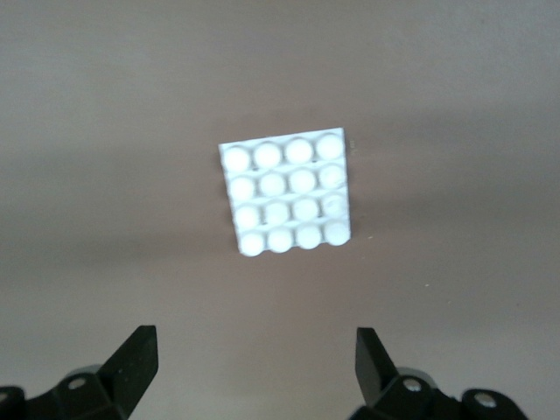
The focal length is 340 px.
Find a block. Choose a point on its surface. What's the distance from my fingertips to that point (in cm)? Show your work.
Where the fingertips would meet: at (259, 334), depth ~ 16.4 cm
Block: at (286, 181), depth ~ 36.8 cm
Forward = object depth - fingertip depth = 36.8 - 16.4 = 20.4 cm
Right of the fingertips ~ 1.5 cm
Down from the fingertips ~ -9.2 cm
Distance = sqrt(forward**2 + right**2 + down**2) = sqrt(20.4**2 + 1.5**2 + (-9.2)**2) = 22.4 cm
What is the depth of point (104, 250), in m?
0.398
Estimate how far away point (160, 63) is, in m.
0.329
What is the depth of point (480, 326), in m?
0.445
